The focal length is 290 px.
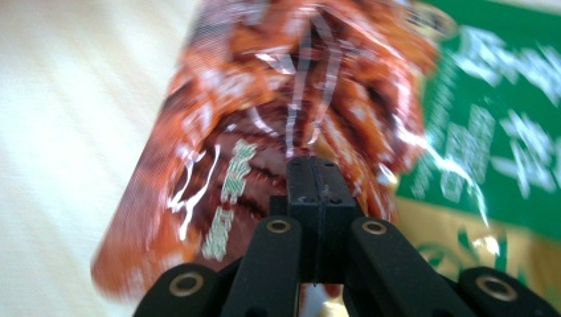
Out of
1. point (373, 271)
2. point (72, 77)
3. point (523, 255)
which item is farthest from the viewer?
point (72, 77)

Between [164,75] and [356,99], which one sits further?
[164,75]

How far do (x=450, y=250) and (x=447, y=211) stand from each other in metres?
0.020

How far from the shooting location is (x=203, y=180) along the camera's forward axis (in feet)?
0.299

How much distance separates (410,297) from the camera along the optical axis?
47 millimetres

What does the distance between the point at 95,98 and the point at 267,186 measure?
0.272 ft

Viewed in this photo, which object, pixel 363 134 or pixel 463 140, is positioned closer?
pixel 363 134

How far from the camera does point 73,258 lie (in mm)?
101

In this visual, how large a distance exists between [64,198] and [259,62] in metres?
0.088

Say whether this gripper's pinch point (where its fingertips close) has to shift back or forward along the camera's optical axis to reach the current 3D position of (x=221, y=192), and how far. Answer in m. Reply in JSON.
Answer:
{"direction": "back", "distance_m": 0.021}

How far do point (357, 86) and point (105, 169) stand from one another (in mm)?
99

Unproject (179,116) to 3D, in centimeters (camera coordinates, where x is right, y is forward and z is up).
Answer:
(-3.3, 9.5, 1.4)

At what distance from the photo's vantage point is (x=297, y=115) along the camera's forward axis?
0.320 feet

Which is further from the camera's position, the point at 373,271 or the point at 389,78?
the point at 389,78

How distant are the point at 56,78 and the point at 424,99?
14.7cm

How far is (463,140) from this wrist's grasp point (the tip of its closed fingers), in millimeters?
70

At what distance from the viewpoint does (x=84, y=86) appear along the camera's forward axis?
0.118 metres

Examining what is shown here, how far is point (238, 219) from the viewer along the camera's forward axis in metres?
0.089

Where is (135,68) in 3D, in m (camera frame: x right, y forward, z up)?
(-0.061, 0.122, 0.039)

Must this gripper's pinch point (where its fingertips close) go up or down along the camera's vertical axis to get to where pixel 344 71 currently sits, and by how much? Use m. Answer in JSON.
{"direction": "up", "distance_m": 0.037}

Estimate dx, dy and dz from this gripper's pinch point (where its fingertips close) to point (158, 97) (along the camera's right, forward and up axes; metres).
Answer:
(-0.059, 0.007, 0.032)

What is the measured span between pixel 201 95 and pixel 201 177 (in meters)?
0.028

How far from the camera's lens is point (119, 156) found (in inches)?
4.39

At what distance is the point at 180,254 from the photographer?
3.36 inches

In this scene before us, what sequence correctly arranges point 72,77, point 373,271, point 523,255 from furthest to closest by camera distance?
1. point 72,77
2. point 523,255
3. point 373,271

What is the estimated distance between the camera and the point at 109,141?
113mm

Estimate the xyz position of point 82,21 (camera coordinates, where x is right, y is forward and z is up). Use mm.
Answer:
(-87, 126, 60)
